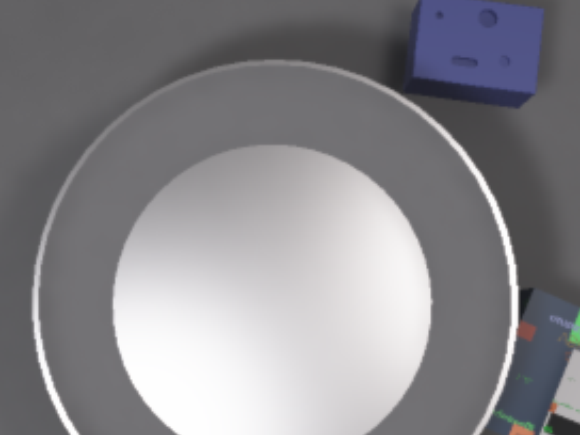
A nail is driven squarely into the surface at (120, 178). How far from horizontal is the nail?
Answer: 18°.
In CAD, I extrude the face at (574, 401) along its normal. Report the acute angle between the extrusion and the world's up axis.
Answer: 49°.
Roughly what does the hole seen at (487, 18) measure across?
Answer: 1 cm.
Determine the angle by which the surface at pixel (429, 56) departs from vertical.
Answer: 90°.
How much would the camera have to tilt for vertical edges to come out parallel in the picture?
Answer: 84°.
